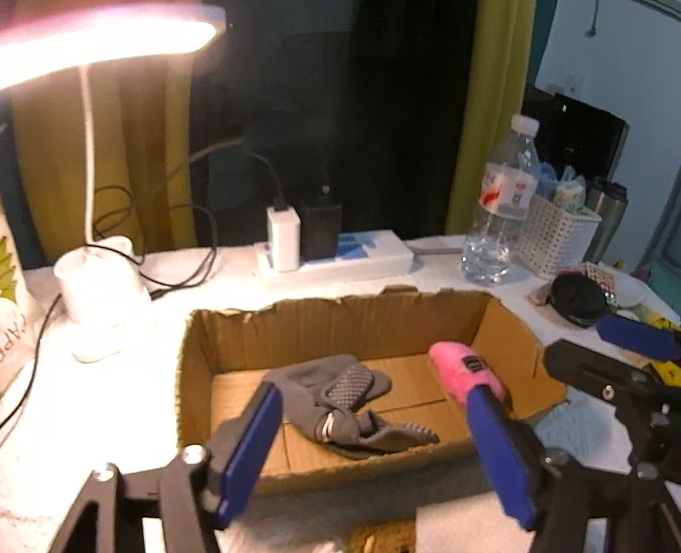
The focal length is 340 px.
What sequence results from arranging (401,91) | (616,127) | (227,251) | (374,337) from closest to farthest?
(374,337) < (227,251) < (401,91) < (616,127)

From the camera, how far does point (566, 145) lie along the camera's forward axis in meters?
1.426

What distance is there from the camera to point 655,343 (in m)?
0.125

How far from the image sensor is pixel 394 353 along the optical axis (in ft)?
0.964

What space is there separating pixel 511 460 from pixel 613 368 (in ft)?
0.227

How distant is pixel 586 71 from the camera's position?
130.4cm

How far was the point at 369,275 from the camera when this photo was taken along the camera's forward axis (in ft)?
1.302

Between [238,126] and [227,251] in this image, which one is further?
[238,126]

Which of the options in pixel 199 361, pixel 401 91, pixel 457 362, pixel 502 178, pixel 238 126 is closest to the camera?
pixel 199 361

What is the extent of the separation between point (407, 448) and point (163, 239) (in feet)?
1.663

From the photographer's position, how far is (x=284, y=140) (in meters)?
0.732

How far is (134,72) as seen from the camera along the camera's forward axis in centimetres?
33.9

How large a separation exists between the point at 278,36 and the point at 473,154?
637 millimetres

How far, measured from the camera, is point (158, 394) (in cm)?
23.8

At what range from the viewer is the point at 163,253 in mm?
390

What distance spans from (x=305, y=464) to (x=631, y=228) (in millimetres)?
2262

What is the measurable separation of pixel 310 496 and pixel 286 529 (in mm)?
30

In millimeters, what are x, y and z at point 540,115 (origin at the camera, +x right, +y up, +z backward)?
(1002, 863, -1359)

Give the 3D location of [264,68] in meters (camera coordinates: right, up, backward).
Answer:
(-0.172, 0.449, -0.607)

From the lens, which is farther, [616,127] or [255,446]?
[616,127]

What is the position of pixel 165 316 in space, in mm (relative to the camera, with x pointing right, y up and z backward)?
(-184, -37, -314)

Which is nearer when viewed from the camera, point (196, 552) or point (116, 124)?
point (196, 552)

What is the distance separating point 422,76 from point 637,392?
95.0 cm
